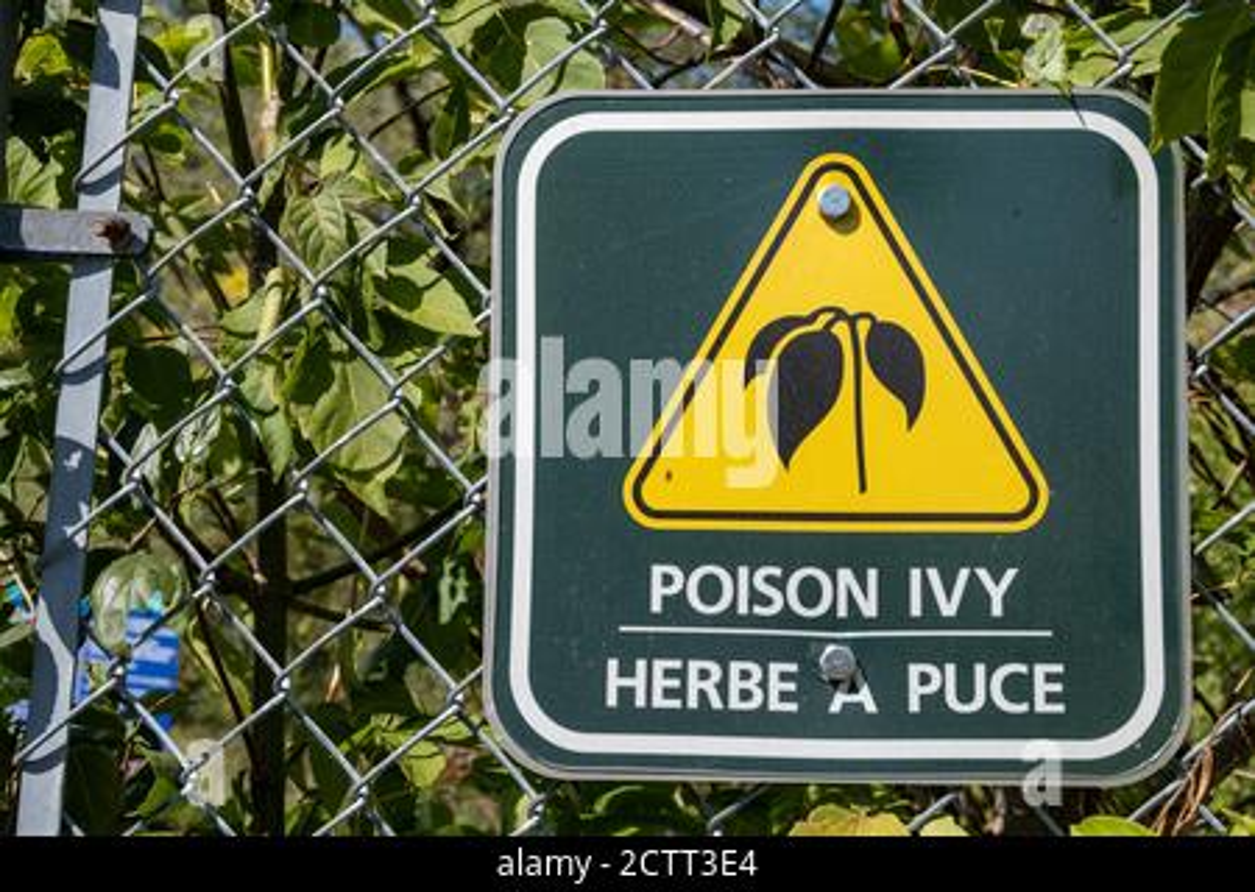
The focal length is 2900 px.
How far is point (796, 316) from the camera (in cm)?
123.2
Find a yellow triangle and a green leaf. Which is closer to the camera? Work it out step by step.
Yellow triangle: at (838, 394), depth ≈ 122.9 cm
Green leaf: at (341, 411), depth ≈ 135.5 cm
Compare the depths: 122.9 < 135.5
Closer: yellow triangle
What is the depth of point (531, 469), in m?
1.243
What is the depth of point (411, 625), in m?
1.639
